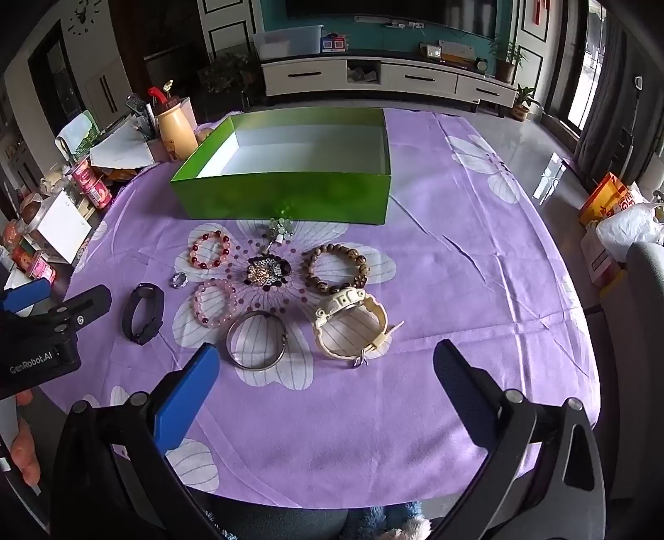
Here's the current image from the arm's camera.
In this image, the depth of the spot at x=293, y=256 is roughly 28.6 centimetres.
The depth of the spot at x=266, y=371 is 21.6 centimetres.
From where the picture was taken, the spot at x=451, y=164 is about 37.8 centimetres away.
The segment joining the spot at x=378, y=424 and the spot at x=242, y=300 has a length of 18.1 centimetres.
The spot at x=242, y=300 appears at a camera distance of 25.9 centimetres.
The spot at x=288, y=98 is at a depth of 161.6 centimetres.
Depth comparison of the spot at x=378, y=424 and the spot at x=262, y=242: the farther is the spot at x=262, y=242.
